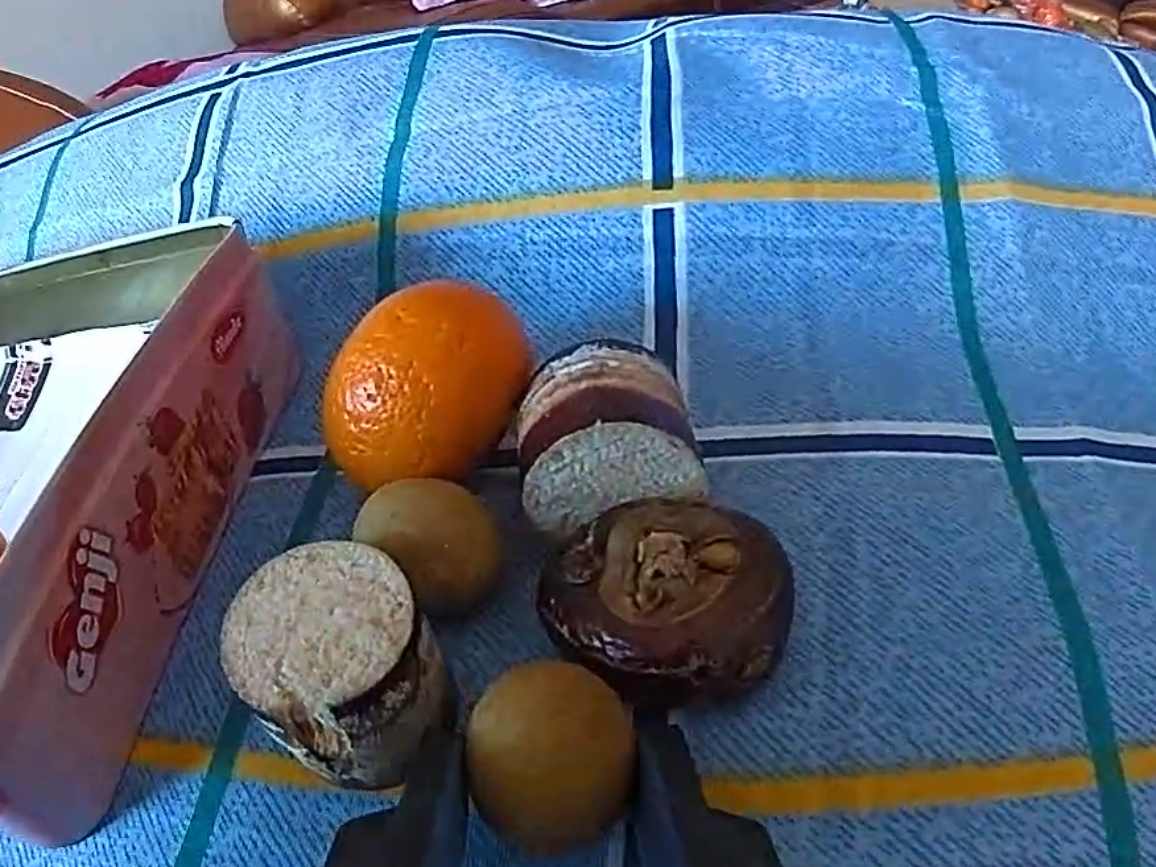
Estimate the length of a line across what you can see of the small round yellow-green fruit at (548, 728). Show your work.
Real size ≈ 2.8 cm
Opposite edges: (544, 660), (558, 854)
Size in the image = √((558 − 544)² + (854 − 660)²) = 195 px
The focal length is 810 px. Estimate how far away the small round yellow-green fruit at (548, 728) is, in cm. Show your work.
Distance = focal length × real size / size in the image = 810 × 2.8 / 195 = 11.6 cm
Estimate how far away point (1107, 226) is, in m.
0.170
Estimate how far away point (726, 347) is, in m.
0.192
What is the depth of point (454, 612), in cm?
15.0
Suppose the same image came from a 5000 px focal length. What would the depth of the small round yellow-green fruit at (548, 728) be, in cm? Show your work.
Distance = focal length × real size / size in the image = 5000 × 2.8 / 195 = 71.8 cm
